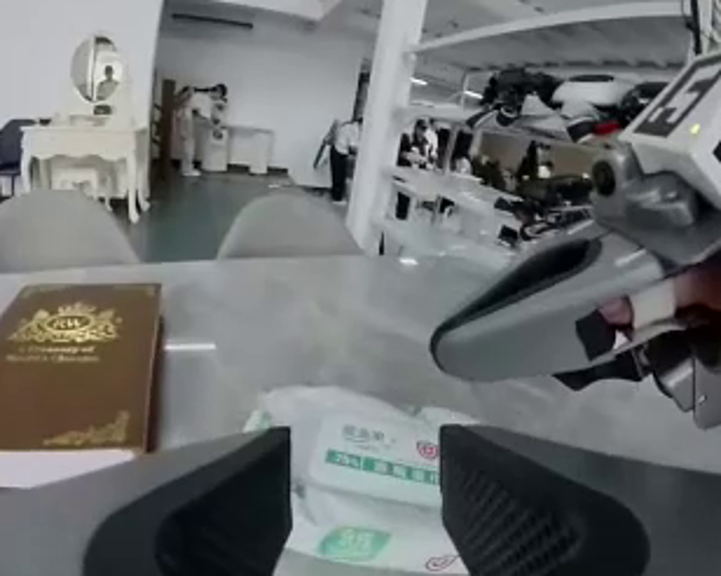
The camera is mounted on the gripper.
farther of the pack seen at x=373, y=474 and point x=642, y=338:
pack seen at x=373, y=474
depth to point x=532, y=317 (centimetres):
12.9
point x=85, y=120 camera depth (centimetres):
242.6
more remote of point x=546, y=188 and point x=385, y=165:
point x=385, y=165
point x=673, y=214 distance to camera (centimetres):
10.7
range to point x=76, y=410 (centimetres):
19.2
